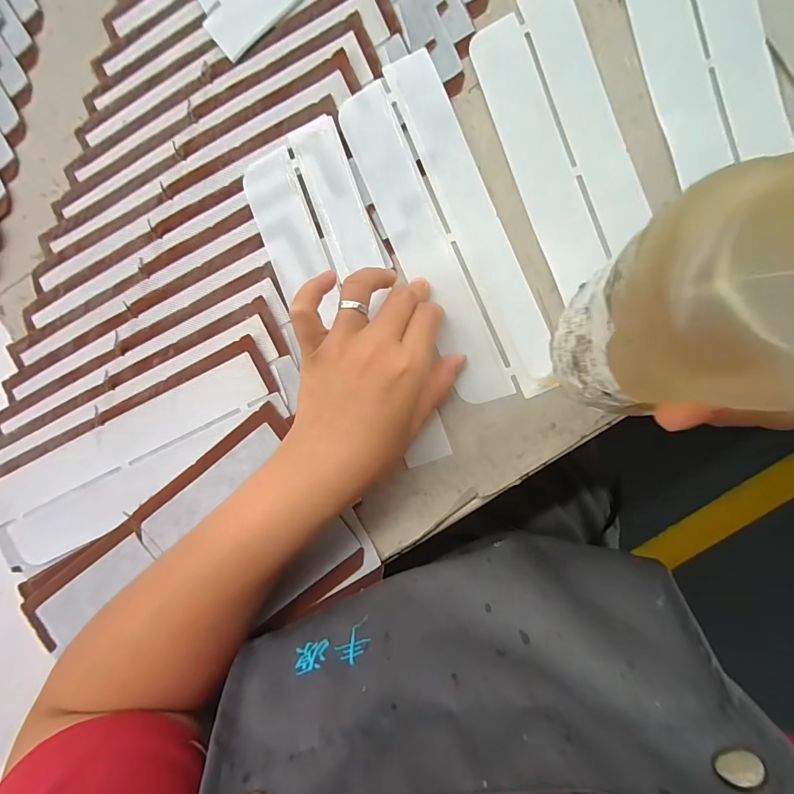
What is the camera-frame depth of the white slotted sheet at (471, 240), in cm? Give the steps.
Edges: (383, 67), (527, 399)
True size parallel to the image plane ≈ 23.3 cm
Size in the image = √((527 - 383)² + (399 - 67)²) = 362 px
Focal length ≈ 400 px
Depth = focal length · true size / size in the image = 400 · 23.3 / 362 = 25.7 cm
